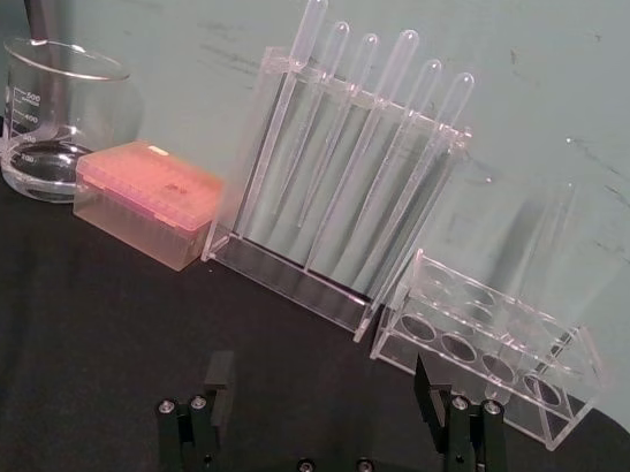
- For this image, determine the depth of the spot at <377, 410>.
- The depth is 0.320 m.
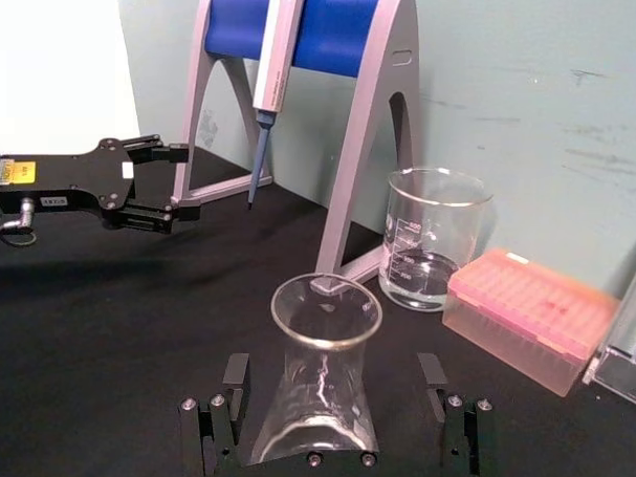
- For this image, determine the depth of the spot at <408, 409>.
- The depth is 0.301 m.
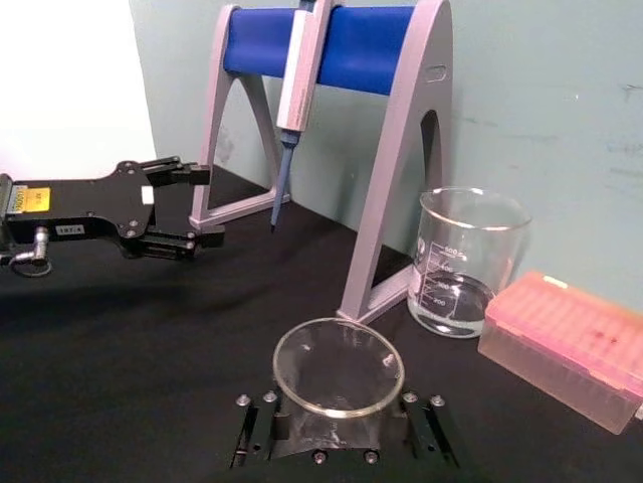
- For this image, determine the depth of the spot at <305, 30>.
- The depth is 0.344 m.
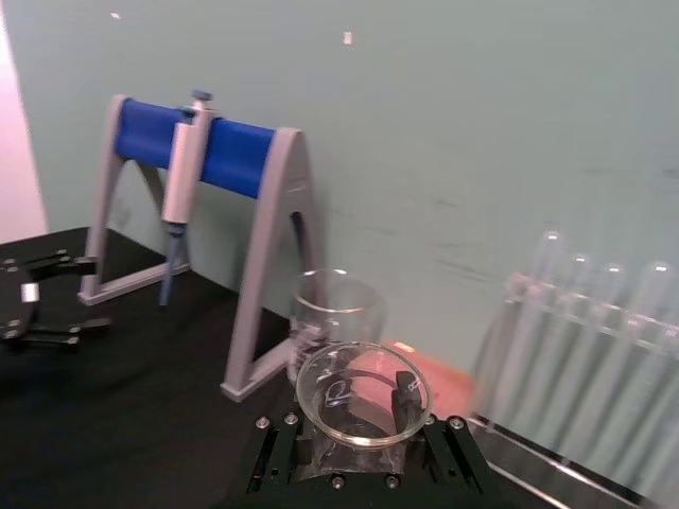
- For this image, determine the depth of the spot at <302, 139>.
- The depth is 0.394 m.
